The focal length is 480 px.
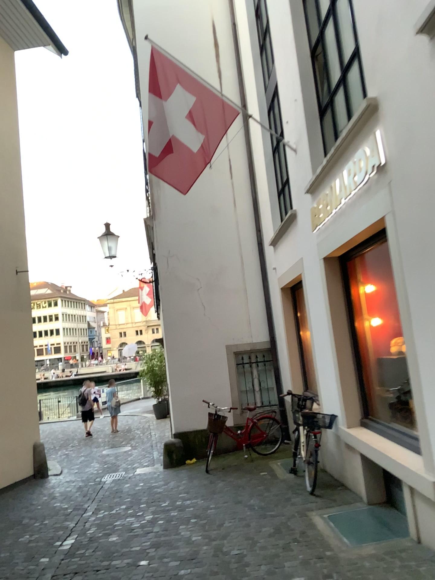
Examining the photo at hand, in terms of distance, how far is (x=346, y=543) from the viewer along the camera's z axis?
393 cm

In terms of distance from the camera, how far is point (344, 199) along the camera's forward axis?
4383mm

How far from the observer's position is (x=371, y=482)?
15.0 ft

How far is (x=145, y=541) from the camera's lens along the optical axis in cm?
469

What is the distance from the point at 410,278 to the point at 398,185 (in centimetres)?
65

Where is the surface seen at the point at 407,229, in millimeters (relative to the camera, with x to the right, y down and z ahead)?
(1330, -382, 3357)

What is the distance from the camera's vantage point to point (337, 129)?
493cm

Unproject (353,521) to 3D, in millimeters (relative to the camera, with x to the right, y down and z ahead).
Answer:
(1224, 2122, 4316)

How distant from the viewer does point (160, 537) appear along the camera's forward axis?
15.5 ft

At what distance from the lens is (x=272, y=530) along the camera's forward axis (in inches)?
176

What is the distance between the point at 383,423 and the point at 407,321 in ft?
4.84

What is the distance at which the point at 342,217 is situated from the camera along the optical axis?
4480 millimetres

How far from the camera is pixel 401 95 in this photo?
10.4 feet

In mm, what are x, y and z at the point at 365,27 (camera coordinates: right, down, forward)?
(1144, -1979, 3725)
